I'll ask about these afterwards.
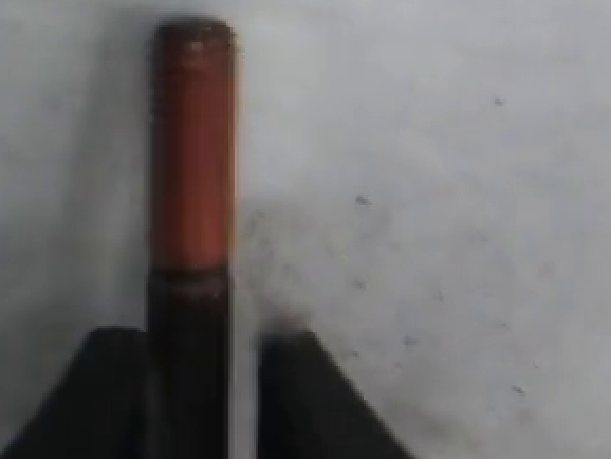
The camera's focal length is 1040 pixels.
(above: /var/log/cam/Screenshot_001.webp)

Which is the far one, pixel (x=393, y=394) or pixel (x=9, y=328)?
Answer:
Pixel (x=393, y=394)
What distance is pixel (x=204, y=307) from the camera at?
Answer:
11.5 cm
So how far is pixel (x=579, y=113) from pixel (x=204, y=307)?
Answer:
5.2 cm
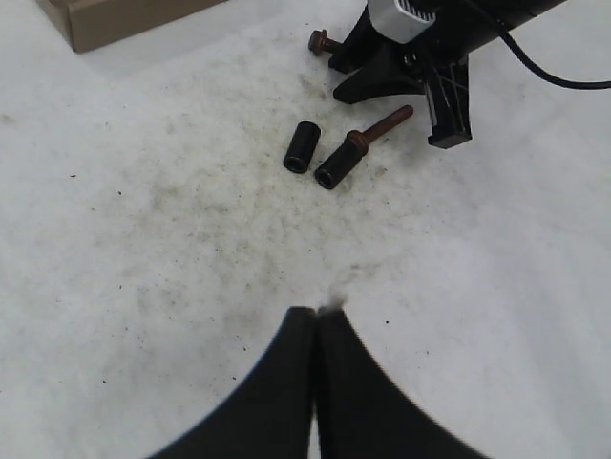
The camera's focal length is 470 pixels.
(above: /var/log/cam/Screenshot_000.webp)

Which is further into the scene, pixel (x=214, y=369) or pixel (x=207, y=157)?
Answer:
Pixel (x=207, y=157)
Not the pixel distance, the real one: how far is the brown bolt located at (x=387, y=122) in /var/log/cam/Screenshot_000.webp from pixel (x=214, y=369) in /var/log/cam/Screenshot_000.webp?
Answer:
21.6 cm
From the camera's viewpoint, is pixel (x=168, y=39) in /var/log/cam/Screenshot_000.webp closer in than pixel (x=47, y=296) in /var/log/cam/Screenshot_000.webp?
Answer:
No
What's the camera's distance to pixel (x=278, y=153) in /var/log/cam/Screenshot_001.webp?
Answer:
11.9 cm
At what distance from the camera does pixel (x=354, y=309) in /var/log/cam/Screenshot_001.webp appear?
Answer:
13.6 cm
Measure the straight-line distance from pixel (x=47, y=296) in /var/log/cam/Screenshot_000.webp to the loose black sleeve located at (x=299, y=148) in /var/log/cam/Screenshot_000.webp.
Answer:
17.2 cm
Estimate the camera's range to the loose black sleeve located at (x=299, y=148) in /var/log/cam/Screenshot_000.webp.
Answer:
31.9 cm
